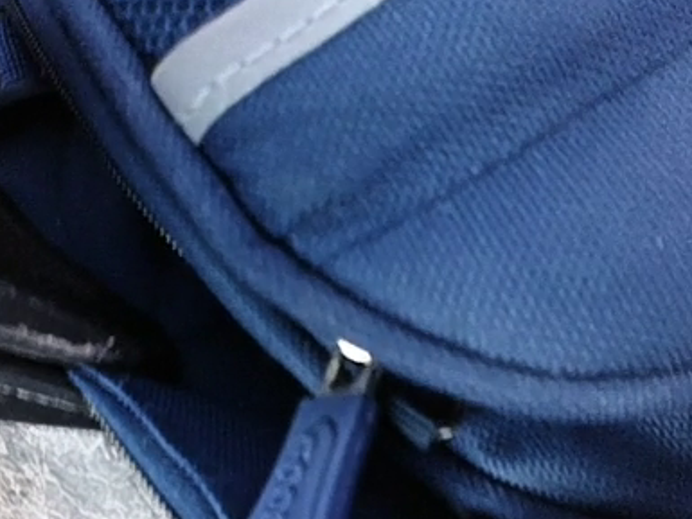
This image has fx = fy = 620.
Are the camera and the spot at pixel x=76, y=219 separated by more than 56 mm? Yes
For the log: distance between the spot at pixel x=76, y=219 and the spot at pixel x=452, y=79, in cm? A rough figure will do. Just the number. 8
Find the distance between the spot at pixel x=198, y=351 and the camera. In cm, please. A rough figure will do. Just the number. 10
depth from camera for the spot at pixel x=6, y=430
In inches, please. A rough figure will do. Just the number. 6
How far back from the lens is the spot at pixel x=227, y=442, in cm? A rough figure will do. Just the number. 7
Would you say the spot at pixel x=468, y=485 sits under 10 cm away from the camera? Yes
